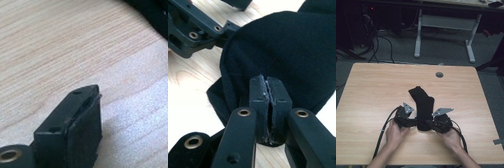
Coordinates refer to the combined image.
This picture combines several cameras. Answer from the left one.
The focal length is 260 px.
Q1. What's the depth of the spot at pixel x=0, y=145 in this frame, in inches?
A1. roughly 4.6 in

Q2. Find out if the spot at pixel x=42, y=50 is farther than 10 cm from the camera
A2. yes

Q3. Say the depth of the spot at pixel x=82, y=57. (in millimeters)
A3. roughly 131 mm

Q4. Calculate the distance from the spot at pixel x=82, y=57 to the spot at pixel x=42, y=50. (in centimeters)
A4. roughly 2.1 cm

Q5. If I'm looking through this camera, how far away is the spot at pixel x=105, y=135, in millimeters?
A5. roughly 107 mm

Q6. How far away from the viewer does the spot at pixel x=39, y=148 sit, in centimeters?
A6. roughly 7.0 cm

